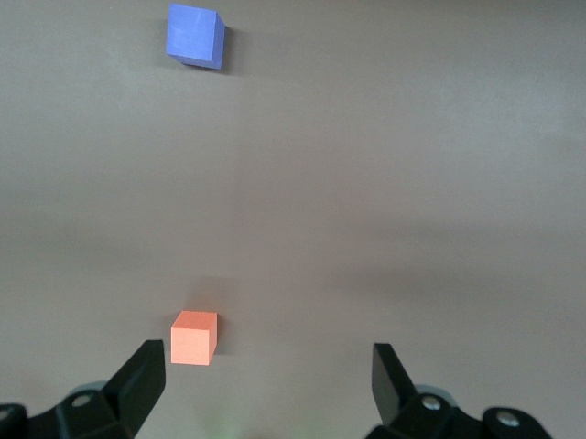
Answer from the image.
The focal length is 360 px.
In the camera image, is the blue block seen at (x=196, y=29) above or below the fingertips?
above

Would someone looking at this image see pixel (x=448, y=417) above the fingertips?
no

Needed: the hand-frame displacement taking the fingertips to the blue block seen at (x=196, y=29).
112 millimetres to the left, 269 millimetres up, 319 millimetres forward

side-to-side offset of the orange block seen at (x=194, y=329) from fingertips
142 millimetres to the left

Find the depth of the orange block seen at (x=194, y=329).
547 millimetres

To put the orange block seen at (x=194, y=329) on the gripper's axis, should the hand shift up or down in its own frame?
down

